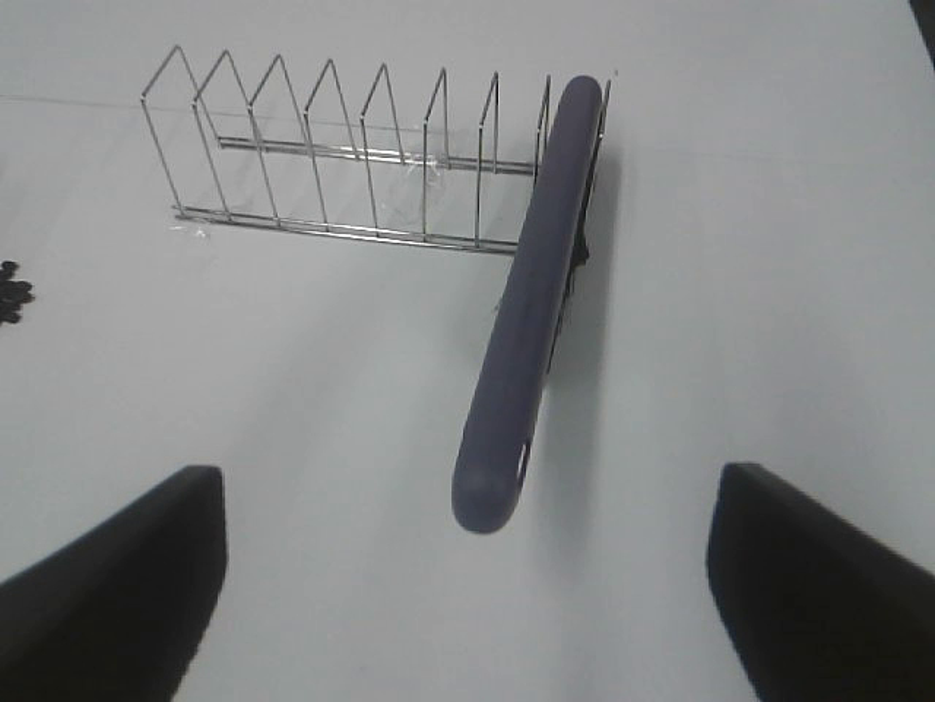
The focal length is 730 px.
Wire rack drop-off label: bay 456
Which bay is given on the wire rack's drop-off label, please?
The label gives bay 456.
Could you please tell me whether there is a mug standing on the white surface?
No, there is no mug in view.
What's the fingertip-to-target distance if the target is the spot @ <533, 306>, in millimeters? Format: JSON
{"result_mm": 217}
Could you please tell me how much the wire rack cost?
I can't tell the rack's price from this photo.
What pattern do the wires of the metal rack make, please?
A row of repeated upright loops
